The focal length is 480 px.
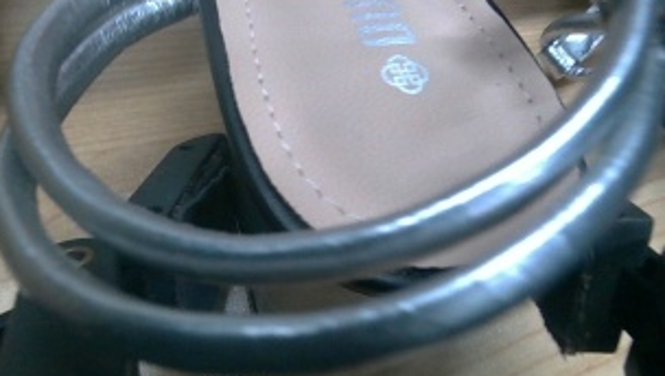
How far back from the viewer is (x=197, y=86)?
0.126m

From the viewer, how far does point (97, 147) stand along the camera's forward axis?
4.40 inches

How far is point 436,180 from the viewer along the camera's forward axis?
7.3 centimetres

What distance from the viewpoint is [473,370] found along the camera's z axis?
0.105 metres

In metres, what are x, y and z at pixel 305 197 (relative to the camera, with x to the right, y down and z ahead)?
(-0.004, 0.001, 0.069)

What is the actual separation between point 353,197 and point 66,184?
40 mm

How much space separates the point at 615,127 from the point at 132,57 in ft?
0.376

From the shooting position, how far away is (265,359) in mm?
50

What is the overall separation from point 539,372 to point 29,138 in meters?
0.110

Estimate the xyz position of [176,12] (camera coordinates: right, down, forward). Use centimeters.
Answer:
(-3.2, -3.6, 9.6)

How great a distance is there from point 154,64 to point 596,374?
0.440ft

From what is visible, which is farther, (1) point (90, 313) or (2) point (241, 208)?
(2) point (241, 208)

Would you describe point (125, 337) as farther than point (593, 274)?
No

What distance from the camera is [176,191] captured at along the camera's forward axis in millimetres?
80

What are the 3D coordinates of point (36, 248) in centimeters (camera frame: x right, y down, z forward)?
(-3.9, 0.8, 6.1)

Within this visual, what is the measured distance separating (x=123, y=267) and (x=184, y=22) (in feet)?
0.295

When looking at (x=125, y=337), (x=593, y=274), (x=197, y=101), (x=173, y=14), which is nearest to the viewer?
(x=125, y=337)

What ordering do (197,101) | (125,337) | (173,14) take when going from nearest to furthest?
(125,337) → (173,14) → (197,101)

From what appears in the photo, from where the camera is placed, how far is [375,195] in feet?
0.233

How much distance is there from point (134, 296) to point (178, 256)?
15mm

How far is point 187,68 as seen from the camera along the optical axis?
128 millimetres

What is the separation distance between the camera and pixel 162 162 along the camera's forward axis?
8.9 centimetres
